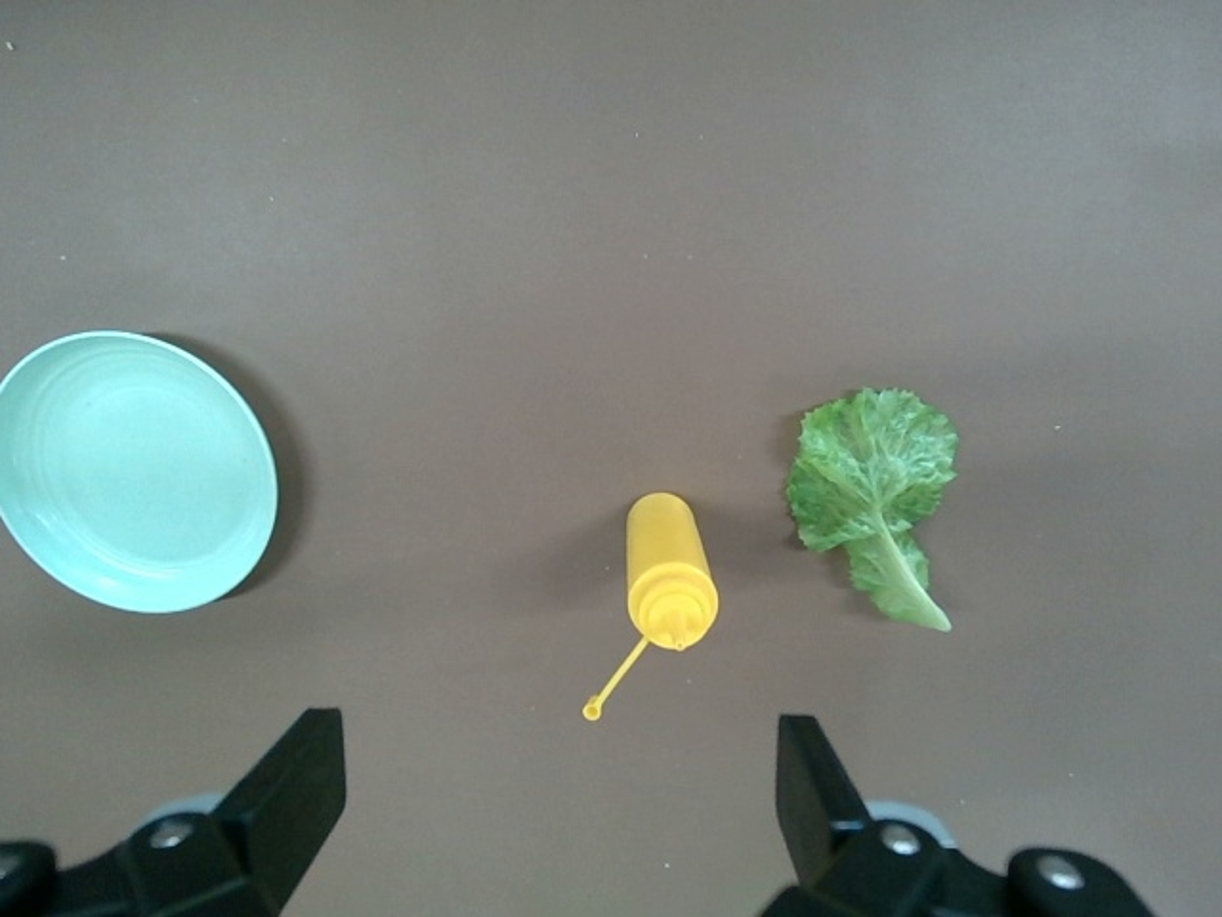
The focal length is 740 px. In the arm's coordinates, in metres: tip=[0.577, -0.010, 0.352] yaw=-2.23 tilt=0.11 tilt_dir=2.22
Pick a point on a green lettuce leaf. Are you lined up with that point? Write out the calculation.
Green lettuce leaf: at (871, 472)
Spot straight below the gripper: (609, 433)
Offset right in the image ≈ 0.176 m
Offset up in the image ≈ -0.024 m
Image right, in the arm's axes = (cos(yaw), sin(yaw)) = (cos(-2.23), sin(-2.23)) = (-0.612, -0.790)
Image up, in the arm's axes = (-sin(yaw), cos(yaw)) = (0.790, -0.612)
Move = offset right × image right + offset up × image up = 0.176 × (-0.612, -0.790) + (-0.024) × (0.790, -0.612) = (-0.127, -0.124) m
New position = tip + move = (0.577, -0.010) + (-0.127, -0.124) = (0.450, -0.134) m
Distance to move = √((-0.127)² + (-0.124)²) = 0.177 m
Lined up (within 0.02 m)? 0.177 ≥ 0.02, so no
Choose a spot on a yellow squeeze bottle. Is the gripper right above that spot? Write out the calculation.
Yellow squeeze bottle: at (673, 593)
Spot straight below the gripper: (609, 433)
Offset right in the image ≈ 0.036 m
Offset up in the image ≈ -0.057 m
Image right, in the arm's axes = (cos(yaw), sin(yaw)) = (cos(-2.23), sin(-2.23)) = (-0.612, -0.790)
Image up, in the arm's axes = (-sin(yaw), cos(yaw)) = (0.790, -0.612)
Move = offset right × image right + offset up × image up = 0.036 × (-0.612, -0.790) + (-0.057) × (0.790, -0.612) = (-0.067, 0.006) m
New position = tip + move = (0.577, -0.010) + (-0.067, 0.006) = (0.510, -0.004) m
Distance to move = √((-0.067)² + 0.006²) = 0.067 m
Lined up (within 0.02 m)? 0.067 ≥ 0.02, so no
